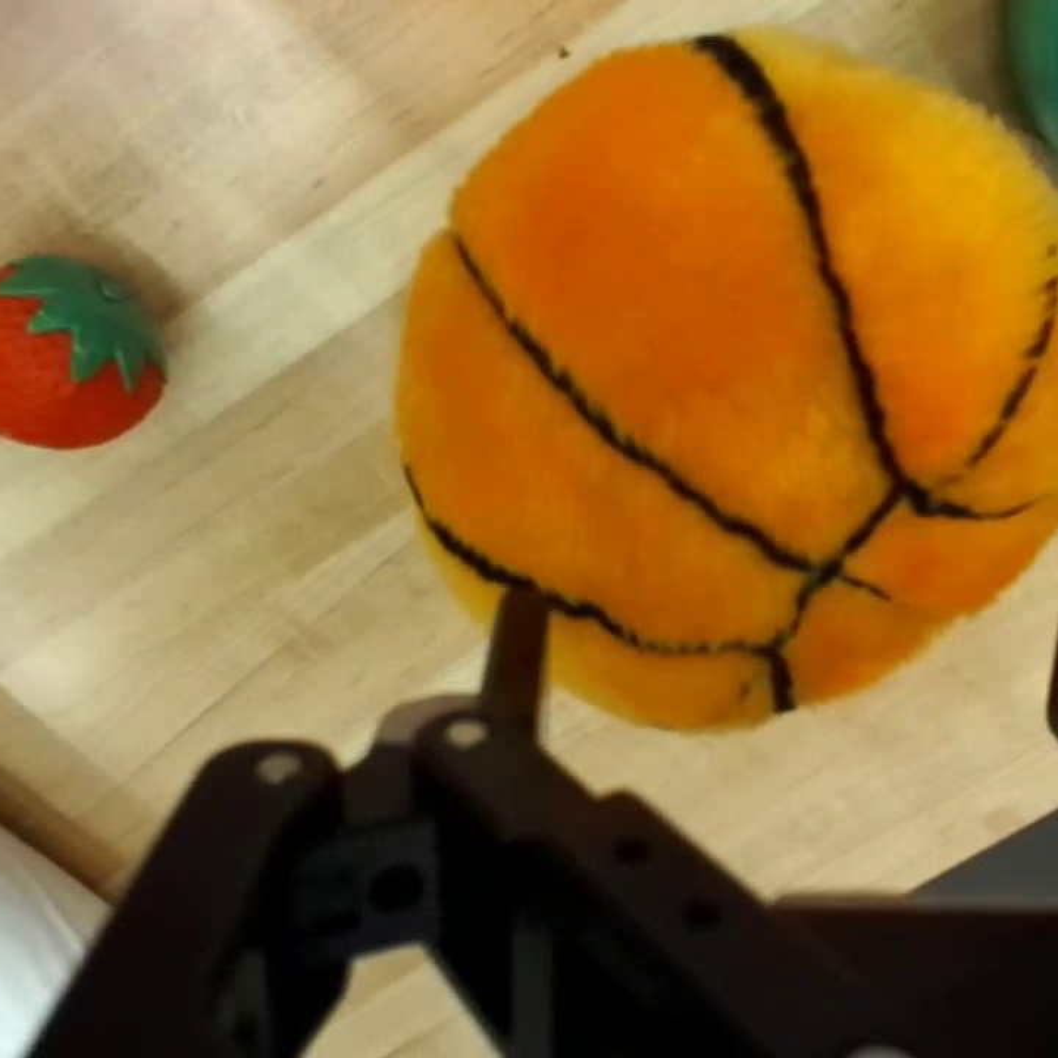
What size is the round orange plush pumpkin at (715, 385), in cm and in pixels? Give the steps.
Real size ≈ 12.0 cm
Edge pixels: (443, 577), (1035, 162)
Size in the image = √((1035 − 443)² + (577 − 162)²) = 723 px
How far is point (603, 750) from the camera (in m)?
0.360
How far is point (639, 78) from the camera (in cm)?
16.7
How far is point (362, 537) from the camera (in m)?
0.310
